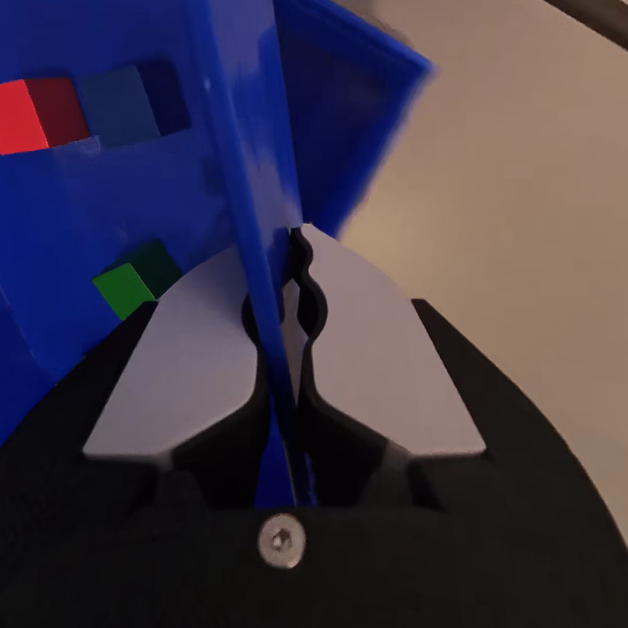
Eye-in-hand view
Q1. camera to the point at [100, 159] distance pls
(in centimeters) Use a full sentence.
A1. The camera is separated from the point at [100, 159] by 16.7 centimeters.

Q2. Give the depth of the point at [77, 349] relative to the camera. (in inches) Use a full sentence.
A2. The z-distance from the camera to the point at [77, 349] is 9.2 inches.

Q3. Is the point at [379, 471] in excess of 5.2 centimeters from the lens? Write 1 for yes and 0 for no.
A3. 1

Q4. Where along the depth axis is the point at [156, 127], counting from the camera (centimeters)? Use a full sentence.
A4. Along the camera's viewing axis, the point at [156, 127] is 14.1 centimeters out.

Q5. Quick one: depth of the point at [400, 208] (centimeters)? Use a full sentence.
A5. The camera is separated from the point at [400, 208] by 36.7 centimeters.

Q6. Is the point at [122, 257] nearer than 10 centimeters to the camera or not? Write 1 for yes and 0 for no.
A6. 0

